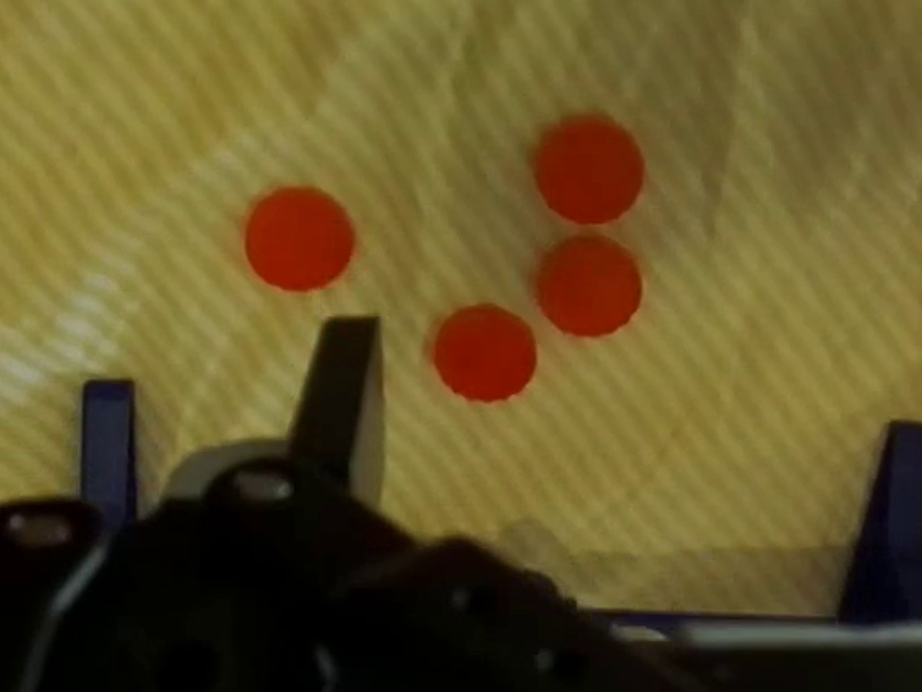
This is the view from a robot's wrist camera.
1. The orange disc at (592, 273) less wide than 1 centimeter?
no
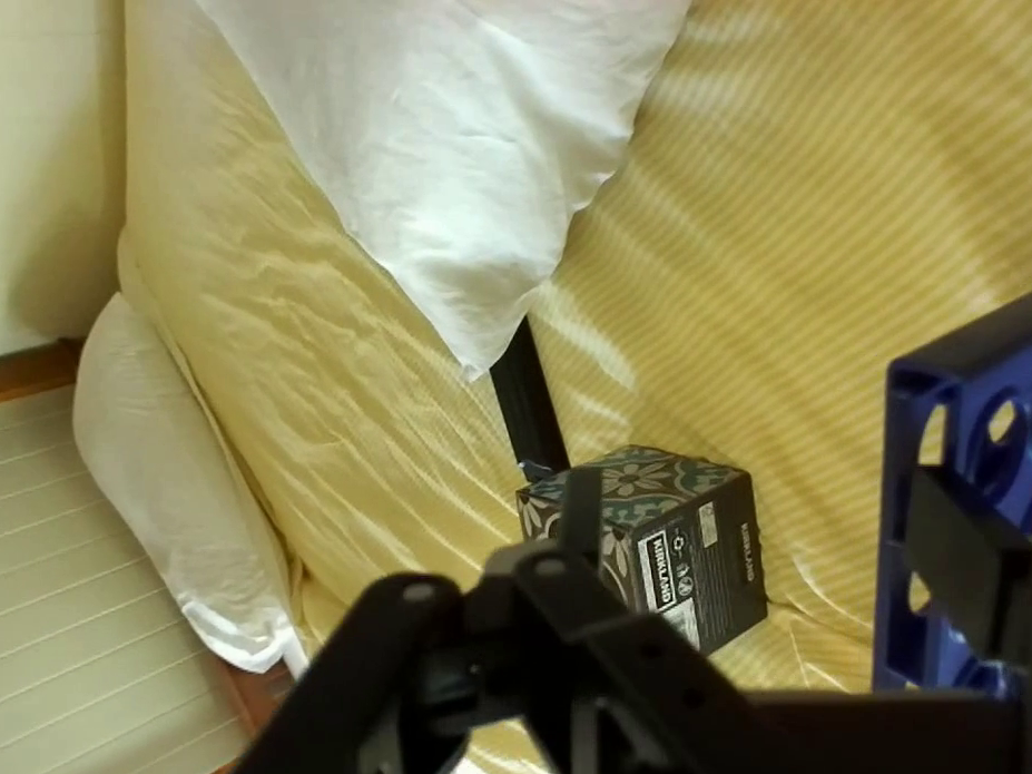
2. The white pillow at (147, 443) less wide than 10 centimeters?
no
